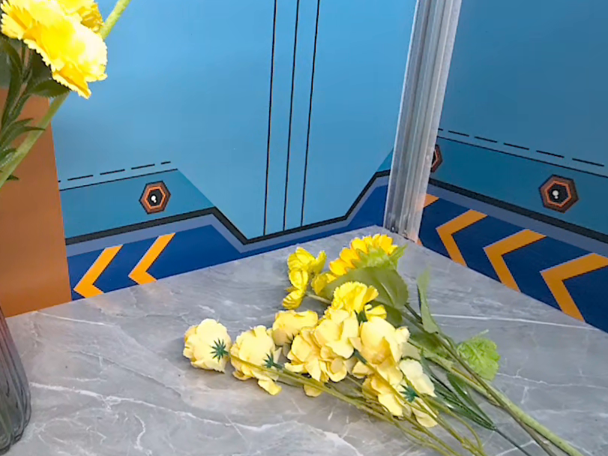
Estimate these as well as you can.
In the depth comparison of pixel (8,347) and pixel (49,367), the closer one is pixel (8,347).
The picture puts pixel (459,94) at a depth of 34.4 inches.
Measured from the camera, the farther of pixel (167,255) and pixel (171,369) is pixel (167,255).
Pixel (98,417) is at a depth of 17.8 inches.
